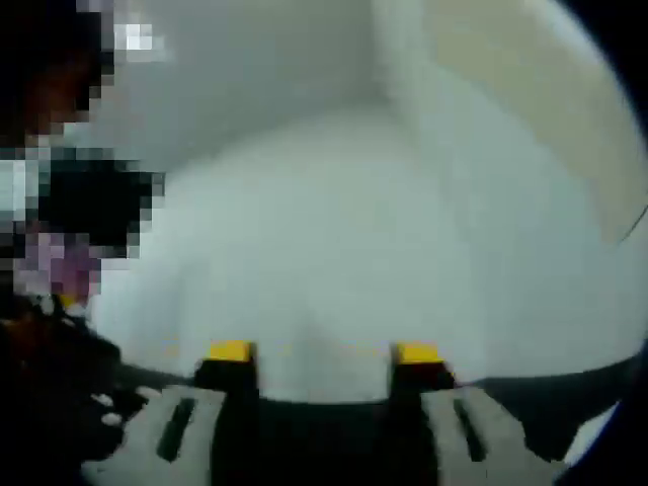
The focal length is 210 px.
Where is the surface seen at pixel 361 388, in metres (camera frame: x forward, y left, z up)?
(0.548, -0.117, -0.445)

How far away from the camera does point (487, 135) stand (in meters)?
0.369

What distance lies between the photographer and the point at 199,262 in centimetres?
94.8

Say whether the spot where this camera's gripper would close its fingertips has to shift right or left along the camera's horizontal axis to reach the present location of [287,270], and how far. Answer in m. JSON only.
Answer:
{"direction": "left", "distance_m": 0.154}

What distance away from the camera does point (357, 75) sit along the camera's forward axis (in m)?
1.138

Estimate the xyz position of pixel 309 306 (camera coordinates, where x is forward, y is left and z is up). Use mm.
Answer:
(729, 51, -217)

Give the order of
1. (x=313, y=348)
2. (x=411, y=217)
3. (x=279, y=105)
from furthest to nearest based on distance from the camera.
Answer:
1. (x=279, y=105)
2. (x=411, y=217)
3. (x=313, y=348)

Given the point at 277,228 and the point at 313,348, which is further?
the point at 277,228

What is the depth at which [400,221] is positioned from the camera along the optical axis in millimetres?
813

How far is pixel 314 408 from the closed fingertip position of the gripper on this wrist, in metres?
0.512

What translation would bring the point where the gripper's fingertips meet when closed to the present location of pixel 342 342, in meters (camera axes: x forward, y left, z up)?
(0.511, -0.049, -0.262)

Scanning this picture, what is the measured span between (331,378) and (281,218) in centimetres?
69.4

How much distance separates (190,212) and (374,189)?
1111 millimetres

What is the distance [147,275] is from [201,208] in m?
0.579

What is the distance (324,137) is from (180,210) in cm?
108.0

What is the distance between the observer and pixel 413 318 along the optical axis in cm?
62.3

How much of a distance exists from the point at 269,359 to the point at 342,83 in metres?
1.664

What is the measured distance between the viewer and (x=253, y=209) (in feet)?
3.398

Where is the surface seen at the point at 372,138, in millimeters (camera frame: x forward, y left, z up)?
(1122, -281, 620)

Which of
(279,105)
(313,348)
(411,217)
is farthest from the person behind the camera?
(279,105)

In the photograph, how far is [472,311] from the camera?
57.2 cm

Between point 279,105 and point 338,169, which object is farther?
point 279,105

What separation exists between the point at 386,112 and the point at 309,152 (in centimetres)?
64.9

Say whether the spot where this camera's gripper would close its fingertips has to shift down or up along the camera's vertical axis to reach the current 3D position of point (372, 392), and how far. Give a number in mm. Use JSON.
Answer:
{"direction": "down", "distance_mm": 399}

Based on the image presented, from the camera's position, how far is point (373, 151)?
1060 mm

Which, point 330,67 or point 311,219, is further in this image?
point 330,67

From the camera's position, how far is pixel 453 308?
23.61 inches
